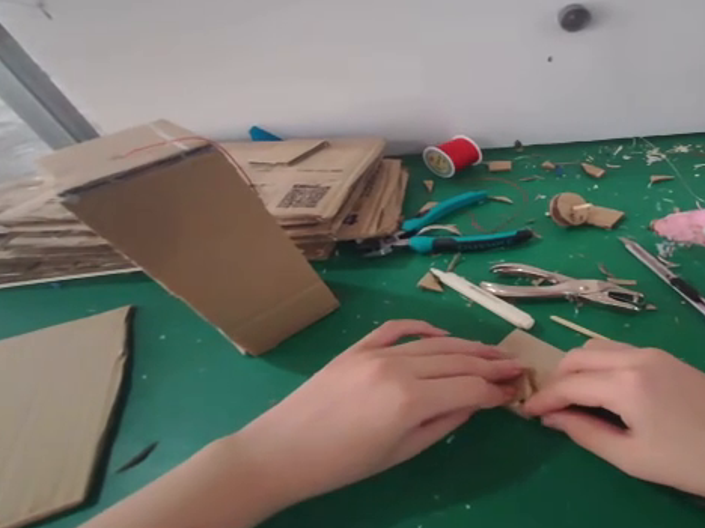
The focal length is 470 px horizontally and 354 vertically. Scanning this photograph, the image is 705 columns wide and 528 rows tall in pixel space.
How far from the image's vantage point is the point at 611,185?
44.7 centimetres

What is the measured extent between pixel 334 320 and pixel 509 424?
0.565 ft

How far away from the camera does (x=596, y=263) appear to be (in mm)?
362

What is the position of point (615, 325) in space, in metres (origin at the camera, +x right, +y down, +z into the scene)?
(0.183, 0.062, 0.312)

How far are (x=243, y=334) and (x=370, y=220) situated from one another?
0.531 ft

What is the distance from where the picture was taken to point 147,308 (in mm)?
485

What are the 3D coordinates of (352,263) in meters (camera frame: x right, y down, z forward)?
(0.002, -0.001, 0.457)

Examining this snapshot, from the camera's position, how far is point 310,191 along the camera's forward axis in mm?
453

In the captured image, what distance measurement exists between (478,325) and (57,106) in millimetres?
592

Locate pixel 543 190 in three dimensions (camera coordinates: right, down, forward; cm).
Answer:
(20.0, -10.1, 47.3)

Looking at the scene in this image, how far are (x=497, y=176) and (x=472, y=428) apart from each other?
355mm

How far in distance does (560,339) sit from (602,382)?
100mm

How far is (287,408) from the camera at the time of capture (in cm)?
28.7

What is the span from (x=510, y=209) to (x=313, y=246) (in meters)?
0.192

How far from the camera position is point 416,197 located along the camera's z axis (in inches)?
20.20

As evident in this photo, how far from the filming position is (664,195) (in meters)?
0.407

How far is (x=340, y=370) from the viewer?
0.289 m

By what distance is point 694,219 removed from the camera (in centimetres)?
29.3
